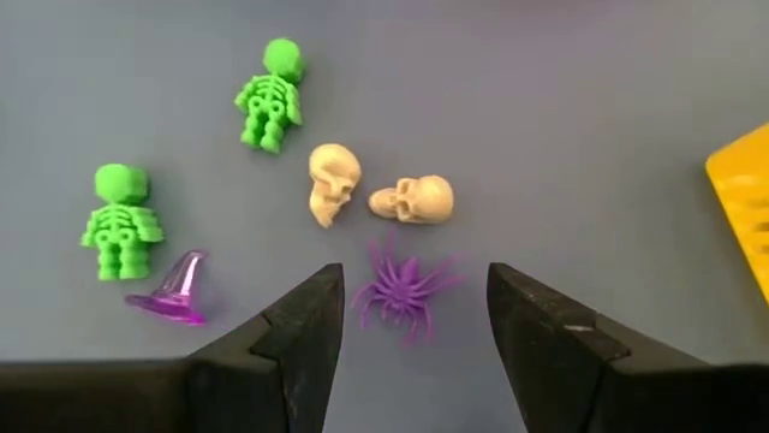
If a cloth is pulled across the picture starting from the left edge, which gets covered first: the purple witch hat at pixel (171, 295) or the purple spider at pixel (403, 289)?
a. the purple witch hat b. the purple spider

a

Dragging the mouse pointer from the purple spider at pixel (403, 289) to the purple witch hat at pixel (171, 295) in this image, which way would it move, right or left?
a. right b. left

b

